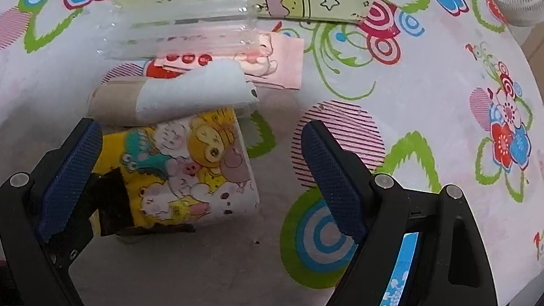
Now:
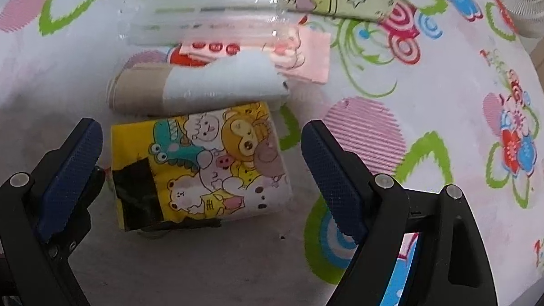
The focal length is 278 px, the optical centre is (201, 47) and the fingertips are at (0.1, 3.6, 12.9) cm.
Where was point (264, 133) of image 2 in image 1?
[229, 139]
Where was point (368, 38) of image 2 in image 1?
[345, 40]
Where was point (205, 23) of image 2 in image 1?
[179, 35]
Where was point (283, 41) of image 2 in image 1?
[254, 49]
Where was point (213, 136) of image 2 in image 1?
[179, 144]
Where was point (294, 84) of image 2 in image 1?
[266, 91]
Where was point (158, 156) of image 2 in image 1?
[129, 165]
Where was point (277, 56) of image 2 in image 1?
[249, 64]
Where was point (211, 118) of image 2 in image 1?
[178, 126]
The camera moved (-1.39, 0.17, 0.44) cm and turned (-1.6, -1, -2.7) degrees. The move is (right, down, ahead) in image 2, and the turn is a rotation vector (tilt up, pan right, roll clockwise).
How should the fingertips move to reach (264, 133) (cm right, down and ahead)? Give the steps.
In image 1: (229, 139)
Lens distortion: small
Corrected for the turn = (229, 139) rotated by (1.6, 1, 2.7) degrees = (229, 132)
Shift in x = 229 - 264 = -35 px
Pixels from centre = 229 - 201 = 28 px
Depth = (focal length * move right - pixels from centre * move ahead) / shift = (278 * (-1.39) - 28 * 0.44) / (-35) = (-386.42 - 12.32) / (-35) = -398.74 / (-35) = 11.4 cm
Right of the camera ≈ 2.7 cm
Down from the camera ≈ 3.7 cm
From the fingertips = (right, down, depth) - fingertips = (2.7, 3.7, 11.4) - (0.1, 3.6, 12.9) = (2.6, 0.1, -1.5) cm
If I closed now, would that point be between the fingertips? maybe
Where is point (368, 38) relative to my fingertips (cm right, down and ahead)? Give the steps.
In image 1: (345, 40)
Lens distortion: too large to triangulate
Depth by eye ≈ 17.5 cm
Right of the camera ≈ 12.1 cm
Down from the camera ≈ -0.7 cm
From the fingertips = (right, down, depth) - fingertips = (12.1, -0.7, 17.5) - (0.1, 3.6, 12.9) = (12.0, -4.3, 4.6) cm
If I closed now, would that point be between the fingertips? no
